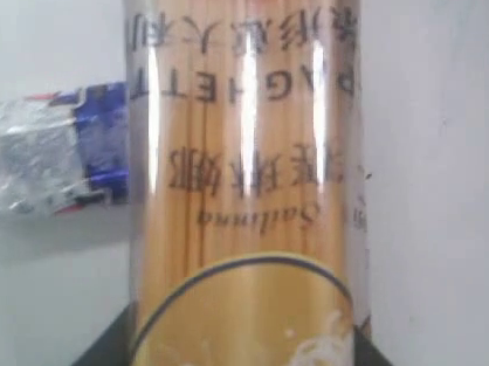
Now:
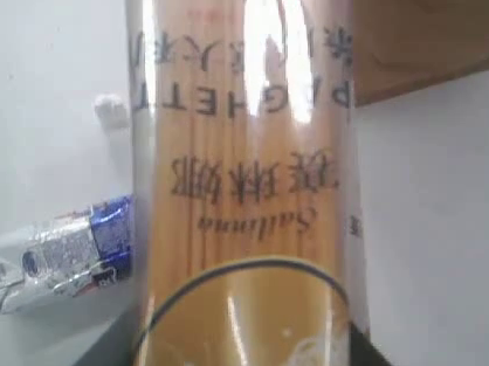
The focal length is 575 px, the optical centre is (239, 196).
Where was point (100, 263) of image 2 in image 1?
[85, 181]
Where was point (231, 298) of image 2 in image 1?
moved
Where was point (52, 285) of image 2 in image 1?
[11, 201]
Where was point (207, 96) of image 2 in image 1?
moved
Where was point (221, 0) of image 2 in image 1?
moved
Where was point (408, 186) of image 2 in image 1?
out of view
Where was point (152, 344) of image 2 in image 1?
moved
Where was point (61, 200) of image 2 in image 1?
[61, 60]
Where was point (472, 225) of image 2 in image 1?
out of view
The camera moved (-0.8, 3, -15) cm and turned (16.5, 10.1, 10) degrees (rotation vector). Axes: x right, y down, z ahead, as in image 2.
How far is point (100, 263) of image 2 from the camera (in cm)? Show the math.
Match in image 1: (85, 181)
Lens distortion: small
Corrected for the turn = (85, 181) rotated by (-16.5, -10.1, -10) degrees = (-25, 395)
Shift in y = 395 − 263 = 132 px
Pixels from centre = 395 − 196 = 199 px
Depth = (focal length × move down − pixels from centre × move ahead) / shift = (575 × 3 − 199 × (-15)) / 132 = (1725 − (-2985)) / 132 = 4710 / 132 = 35.7 cm
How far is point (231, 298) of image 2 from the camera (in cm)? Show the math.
Match in image 1: it moved, so can't triangulate
Estimated depth ≈ 8.5 cm
